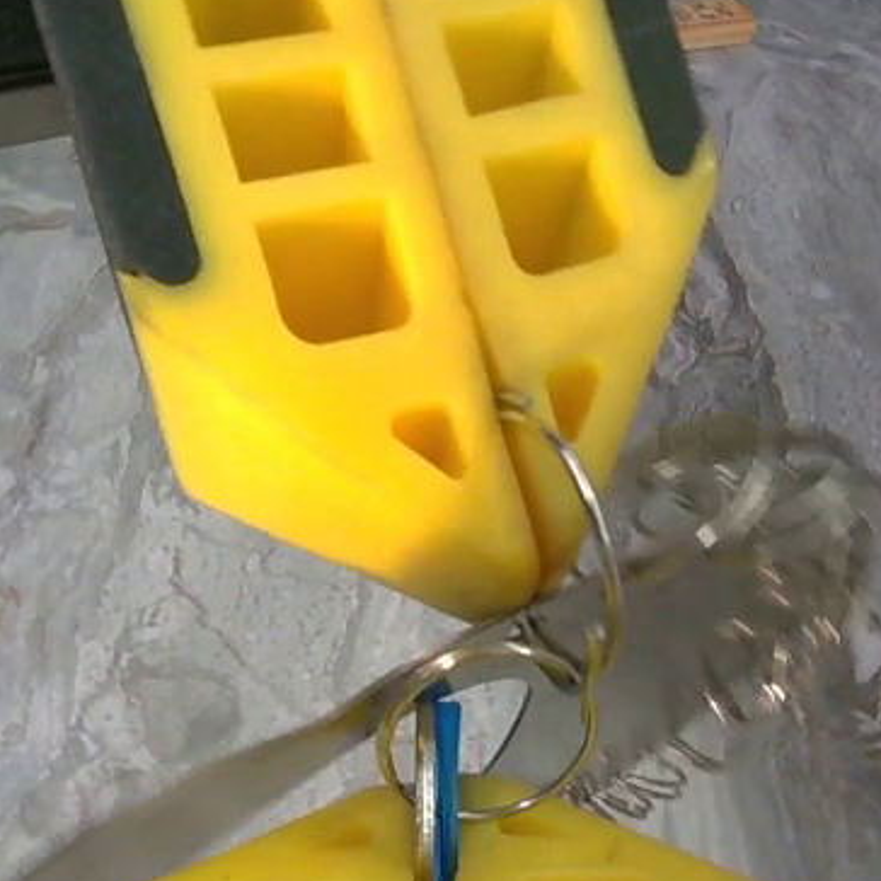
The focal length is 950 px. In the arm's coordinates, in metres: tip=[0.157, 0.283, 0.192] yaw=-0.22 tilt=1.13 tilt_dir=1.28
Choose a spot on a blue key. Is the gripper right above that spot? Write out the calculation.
Blue key: pixel (446, 773)
Going straight down, the gripper lands at: (437, 828)
Gap right in the picture ≈ -0.002 m
Gap up in the picture ≈ -0.001 m
Picture right, in the arm's axes = (cos(yaw), sin(yaw)) = (cos(-0.22), sin(-0.22)) = (0.976, -0.218)
Picture up, in the arm's axes = (-sin(yaw), cos(yaw)) = (0.218, 0.976)
Move = gap right * picture right + gap up * picture up = -0.002 * (0.976, -0.218) + (-0.001) * (0.218, 0.976) = (-0.002, -0.001) m
Goal = tip + move = (0.157, 0.283) + (-0.002, -0.001) = (0.155, 0.282) m
Distance to move = sqrt((-0.002)^2 + (-0.001)^2) = 0.002 m
Lined up (within 0.02 m)? 0.002 < 0.02, so yes
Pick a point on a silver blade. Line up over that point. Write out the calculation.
Silver blade: pixel (134, 833)
Going straight down, the gripper lands at: (437, 828)
Gap right in the picture ≈ -0.058 m
Gap up in the picture ≈ 0.053 m
Picture right, in the arm's axes = (cos(yaw), sin(yaw)) = (cos(-0.22), sin(-0.22)) = (0.976, -0.218)
Picture up, in the arm's axes = (-sin(yaw), cos(yaw)) = (0.218, 0.976)
Move = gap right * picture right + gap up * picture up = -0.058 * (0.976, -0.218) + 0.053 * (0.218, 0.976) = (-0.045, 0.064) m
Goal = tip + move = (0.157, 0.283) + (-0.045, 0.064) = (0.112, 0.347) m
Distance to move = sqrt((-0.045)^2 + 0.064^2) = 0.078 m
Lined up to begin with (within 0.02 m)? 0.078 >= 0.02, so no
